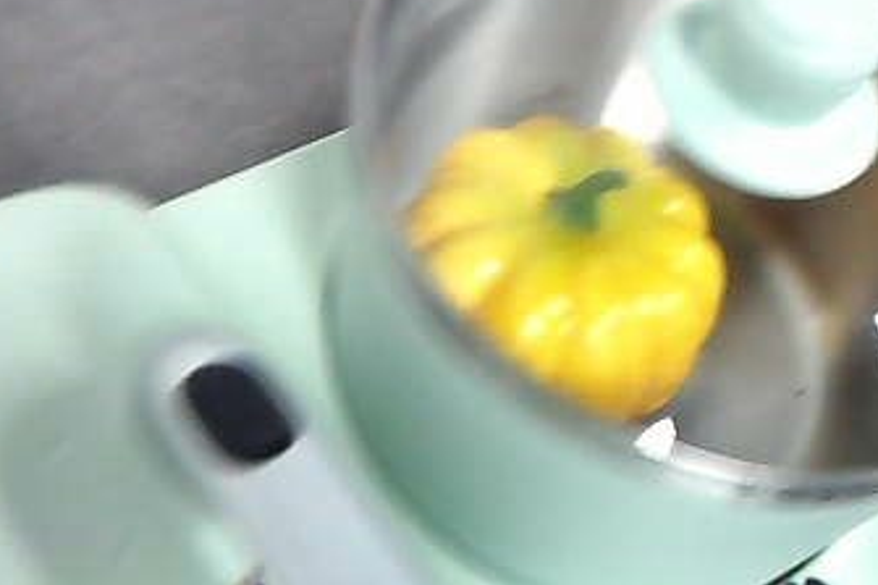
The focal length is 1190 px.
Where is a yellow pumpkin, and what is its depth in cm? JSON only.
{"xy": [570, 268], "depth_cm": 27.0}
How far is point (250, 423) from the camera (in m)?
0.214
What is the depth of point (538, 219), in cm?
27.2
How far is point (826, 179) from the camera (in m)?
0.228
